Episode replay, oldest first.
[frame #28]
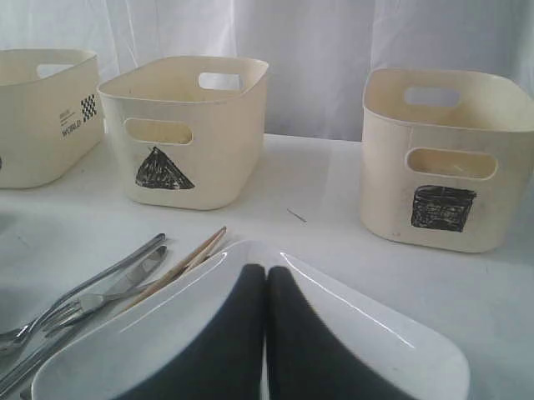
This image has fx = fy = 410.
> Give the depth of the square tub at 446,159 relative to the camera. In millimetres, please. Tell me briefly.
Close to 562mm.
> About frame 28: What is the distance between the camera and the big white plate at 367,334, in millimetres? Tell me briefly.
The big white plate at 367,334 sits about 340mm away.
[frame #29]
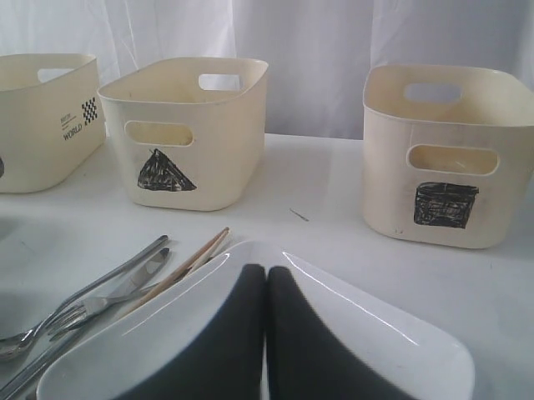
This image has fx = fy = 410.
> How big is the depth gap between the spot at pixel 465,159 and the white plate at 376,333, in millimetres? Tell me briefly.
Approximately 205mm.
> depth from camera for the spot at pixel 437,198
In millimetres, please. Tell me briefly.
Around 415mm.
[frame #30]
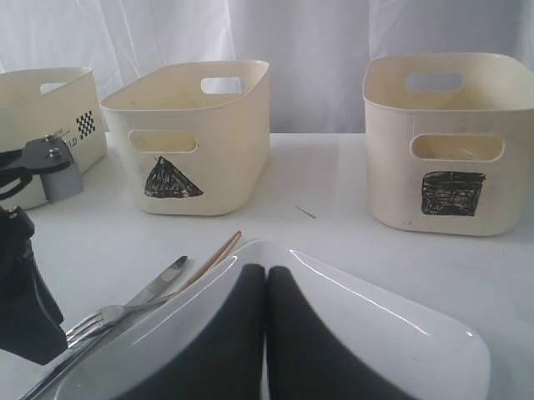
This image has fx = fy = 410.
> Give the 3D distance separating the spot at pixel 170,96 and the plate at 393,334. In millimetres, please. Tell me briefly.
The distance is about 494mm.
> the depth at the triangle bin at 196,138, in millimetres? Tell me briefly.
I'd say 455mm.
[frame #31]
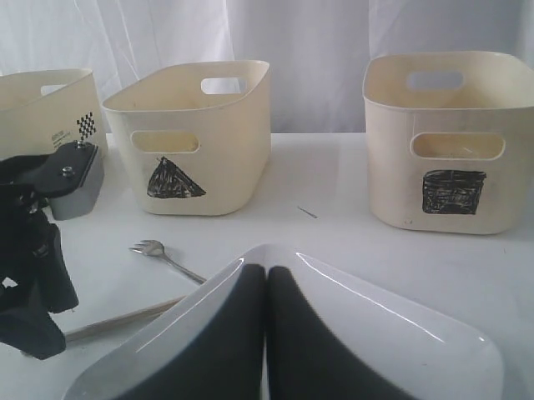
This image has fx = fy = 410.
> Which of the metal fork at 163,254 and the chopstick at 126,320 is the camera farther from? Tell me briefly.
The metal fork is deeper.
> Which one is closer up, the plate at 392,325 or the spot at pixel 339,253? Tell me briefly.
The closer one is the plate at 392,325.
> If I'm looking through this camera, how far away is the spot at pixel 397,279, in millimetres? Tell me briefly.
The camera is 409mm from the spot at pixel 397,279.
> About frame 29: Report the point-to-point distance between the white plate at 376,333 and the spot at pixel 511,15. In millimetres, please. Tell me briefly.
It's about 520mm.
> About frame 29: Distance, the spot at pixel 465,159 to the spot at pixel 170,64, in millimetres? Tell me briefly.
The distance is about 456mm.
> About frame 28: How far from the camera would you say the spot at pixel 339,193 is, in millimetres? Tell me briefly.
576mm or so.
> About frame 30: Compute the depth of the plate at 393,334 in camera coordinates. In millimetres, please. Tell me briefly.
It's roughly 333mm from the lens.
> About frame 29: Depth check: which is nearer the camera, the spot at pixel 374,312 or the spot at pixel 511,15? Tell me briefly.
The spot at pixel 374,312 is closer to the camera.
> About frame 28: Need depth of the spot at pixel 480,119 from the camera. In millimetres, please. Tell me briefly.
I'd say 548mm.
